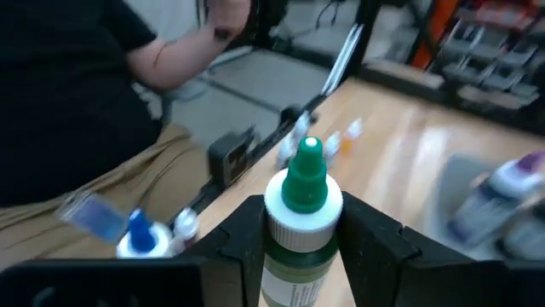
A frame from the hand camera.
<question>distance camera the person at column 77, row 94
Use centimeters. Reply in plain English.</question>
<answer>49.7 cm from the camera.</answer>
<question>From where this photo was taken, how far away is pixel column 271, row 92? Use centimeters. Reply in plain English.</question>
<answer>The camera is 229.1 cm from pixel column 271, row 92.</answer>
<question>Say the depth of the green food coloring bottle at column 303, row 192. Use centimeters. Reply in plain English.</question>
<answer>Approximately 8.6 cm.</answer>
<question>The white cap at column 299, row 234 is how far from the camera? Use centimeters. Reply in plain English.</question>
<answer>Depth: 8.9 cm.</answer>
